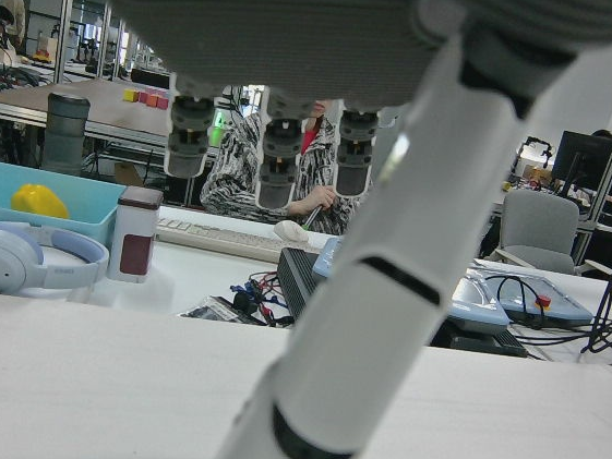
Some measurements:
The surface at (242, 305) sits thirty-one inches from the camera.
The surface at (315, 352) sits three inches from the camera.
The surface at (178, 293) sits thirty-one inches from the camera.
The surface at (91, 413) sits fifteen inches from the camera.
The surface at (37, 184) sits thirty-five inches from the camera.
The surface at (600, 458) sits nineteen inches from the camera.
